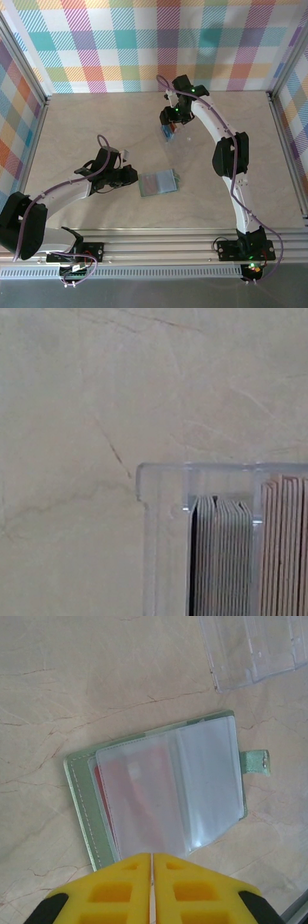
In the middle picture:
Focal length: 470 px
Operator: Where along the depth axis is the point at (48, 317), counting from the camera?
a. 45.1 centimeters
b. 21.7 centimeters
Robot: b.
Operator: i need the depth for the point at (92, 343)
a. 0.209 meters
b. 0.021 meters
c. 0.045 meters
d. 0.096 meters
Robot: a.
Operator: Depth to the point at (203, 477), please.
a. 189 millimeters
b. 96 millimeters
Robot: a.
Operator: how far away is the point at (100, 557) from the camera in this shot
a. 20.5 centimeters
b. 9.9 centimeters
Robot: a.
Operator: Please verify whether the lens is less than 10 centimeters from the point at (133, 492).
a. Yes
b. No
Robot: b.
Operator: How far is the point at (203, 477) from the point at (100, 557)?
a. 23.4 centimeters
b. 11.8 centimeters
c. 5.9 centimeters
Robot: c.
